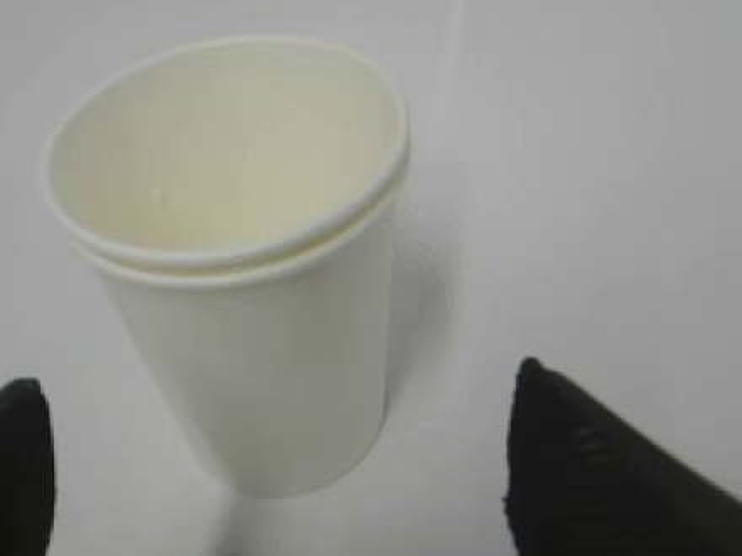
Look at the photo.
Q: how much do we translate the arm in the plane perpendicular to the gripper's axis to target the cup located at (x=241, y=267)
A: 6 millimeters left; 11 millimeters up
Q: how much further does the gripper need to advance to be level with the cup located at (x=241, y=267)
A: 31 millimeters
